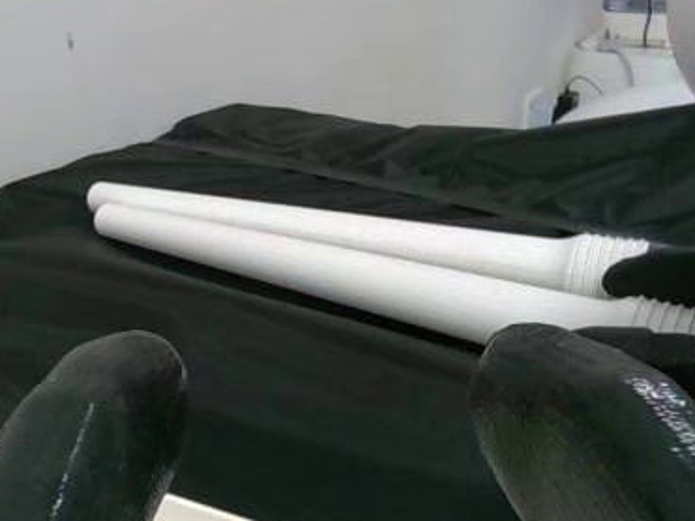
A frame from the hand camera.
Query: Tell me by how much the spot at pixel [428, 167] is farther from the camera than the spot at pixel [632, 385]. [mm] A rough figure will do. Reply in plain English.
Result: Estimated 464 mm.
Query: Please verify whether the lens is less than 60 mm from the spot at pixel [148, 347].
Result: No
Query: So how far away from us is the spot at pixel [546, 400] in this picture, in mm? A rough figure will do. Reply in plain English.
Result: Roughly 84 mm from the viewpoint.
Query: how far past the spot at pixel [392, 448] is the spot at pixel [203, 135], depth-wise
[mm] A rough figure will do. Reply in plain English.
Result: The spot at pixel [203, 135] is farther by 358 mm.
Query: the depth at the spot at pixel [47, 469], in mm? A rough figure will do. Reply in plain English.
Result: Somewhere near 63 mm.
